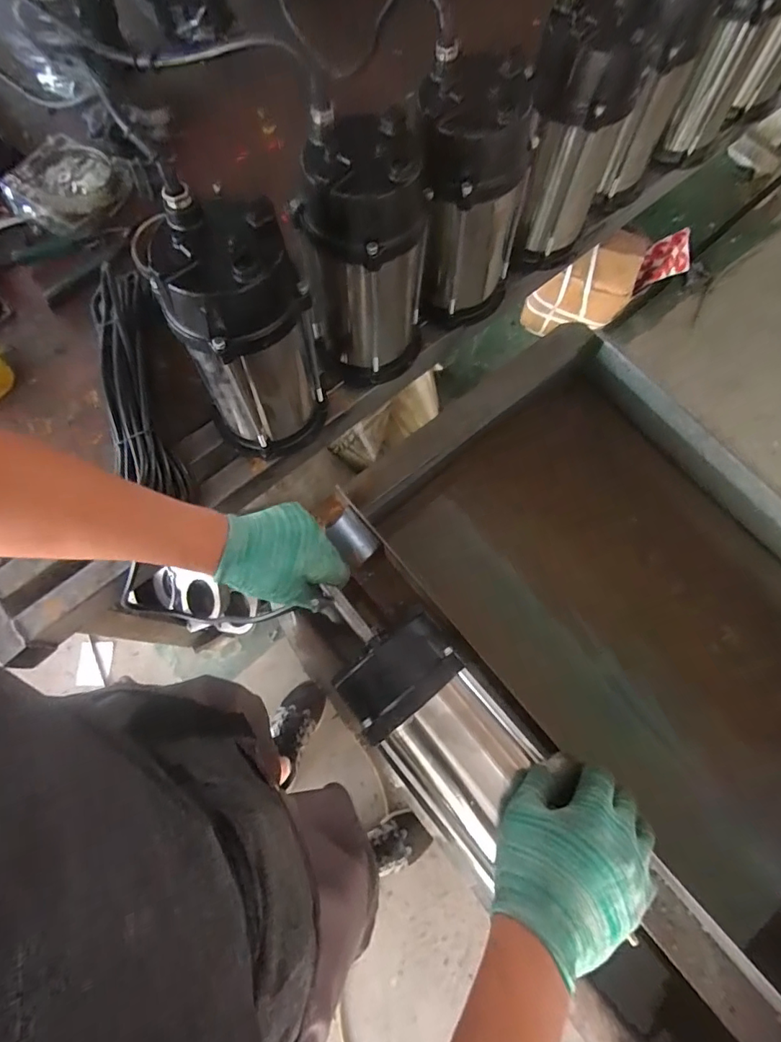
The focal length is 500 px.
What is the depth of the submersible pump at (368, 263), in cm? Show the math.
Edges: (349, 114), (378, 383)
Actual size ≈ 30.4 cm
Size in the image = √((378 − 349)² + (383 − 114)²) = 271 px
Depth = focal length × actual size ÷ size in the image = 500 × 30.4 ÷ 271 = 56.1 cm
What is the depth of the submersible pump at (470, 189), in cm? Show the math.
Edges: (472, 54), (477, 320)
Actual size ≈ 31.1 cm
Size in the image = √((477 − 472)² + (320 − 54)²) = 266 px
Depth = focal length × actual size ÷ size in the image = 500 × 31.1 ÷ 266 = 58.5 cm
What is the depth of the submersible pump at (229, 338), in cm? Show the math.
Edges: (177, 186), (309, 437)
Actual size ≈ 31.0 cm
Size in the image = √((309 − 177)² + (437 − 186)²) = 284 px
Depth = focal length × actual size ÷ size in the image = 500 × 31.0 ÷ 284 = 54.6 cm
